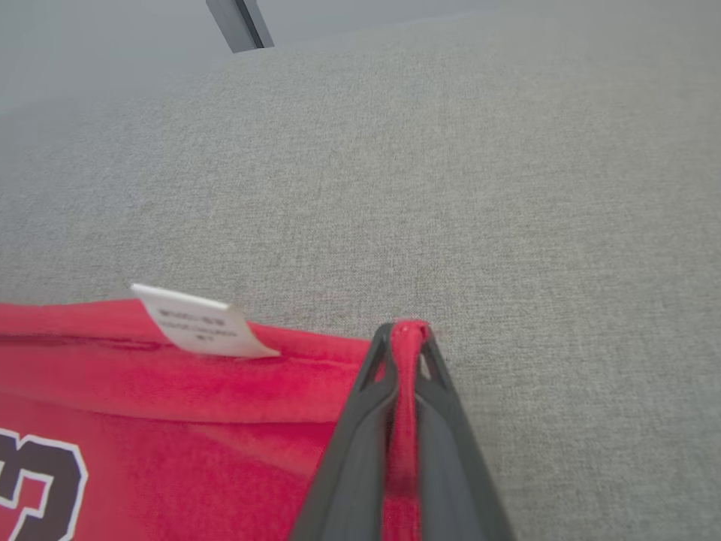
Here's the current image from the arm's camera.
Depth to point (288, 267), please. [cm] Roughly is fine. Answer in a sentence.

From where the picture was taken, point (288, 267) is about 16 centimeters away.

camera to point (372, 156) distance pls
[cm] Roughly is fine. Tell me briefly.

The range from the camera to point (372, 156) is 19 centimeters.

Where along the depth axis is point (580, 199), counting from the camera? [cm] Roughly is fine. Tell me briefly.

The picture puts point (580, 199) at a depth of 15 centimeters.

